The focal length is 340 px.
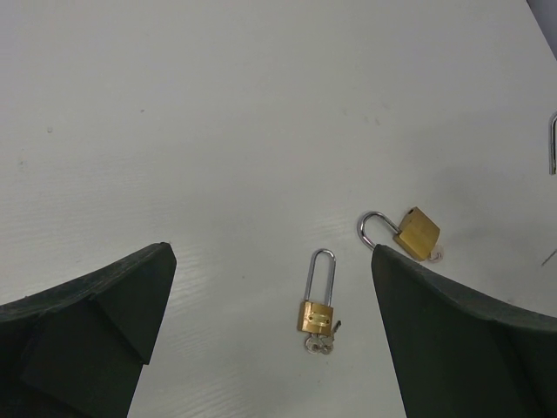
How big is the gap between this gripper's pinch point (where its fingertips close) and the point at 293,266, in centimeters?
17.6

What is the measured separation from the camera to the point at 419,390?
0.327 feet

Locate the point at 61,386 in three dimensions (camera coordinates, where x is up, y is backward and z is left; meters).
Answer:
(-0.040, -0.077, 0.051)

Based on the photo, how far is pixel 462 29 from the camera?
1.773 ft

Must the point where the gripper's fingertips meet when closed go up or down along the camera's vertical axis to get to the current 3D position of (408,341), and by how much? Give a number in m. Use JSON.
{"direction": "down", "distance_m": 0.025}

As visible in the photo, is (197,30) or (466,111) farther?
(466,111)

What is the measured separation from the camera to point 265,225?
32.3 cm

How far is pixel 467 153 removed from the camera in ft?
1.501

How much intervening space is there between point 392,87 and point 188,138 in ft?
0.914

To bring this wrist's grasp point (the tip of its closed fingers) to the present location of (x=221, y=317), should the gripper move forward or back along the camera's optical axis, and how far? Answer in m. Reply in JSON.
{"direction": "forward", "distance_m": 0.135}

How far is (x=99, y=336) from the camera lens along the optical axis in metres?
0.093

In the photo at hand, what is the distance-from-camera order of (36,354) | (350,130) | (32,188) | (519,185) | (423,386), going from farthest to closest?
(519,185), (350,130), (32,188), (423,386), (36,354)

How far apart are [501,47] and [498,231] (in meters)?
0.343

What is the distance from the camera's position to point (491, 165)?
46.9 centimetres

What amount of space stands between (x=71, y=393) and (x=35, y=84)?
0.979ft

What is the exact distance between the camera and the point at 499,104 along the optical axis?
0.517 metres

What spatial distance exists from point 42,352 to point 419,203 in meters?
0.394

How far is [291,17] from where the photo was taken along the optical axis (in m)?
0.413

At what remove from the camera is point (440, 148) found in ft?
1.447

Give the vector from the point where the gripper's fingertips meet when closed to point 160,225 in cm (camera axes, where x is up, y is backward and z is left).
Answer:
(0.5, -13.9, 9.9)

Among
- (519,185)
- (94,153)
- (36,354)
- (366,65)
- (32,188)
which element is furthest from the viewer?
(519,185)

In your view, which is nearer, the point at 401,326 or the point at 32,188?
the point at 401,326

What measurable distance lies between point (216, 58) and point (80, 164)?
0.571ft

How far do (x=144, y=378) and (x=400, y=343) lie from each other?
214 millimetres

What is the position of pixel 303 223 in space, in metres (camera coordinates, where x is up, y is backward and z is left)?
(-0.011, -0.338, -0.021)

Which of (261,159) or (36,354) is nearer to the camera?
(36,354)

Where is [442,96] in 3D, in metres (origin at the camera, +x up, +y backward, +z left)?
(0.162, -0.473, -0.224)
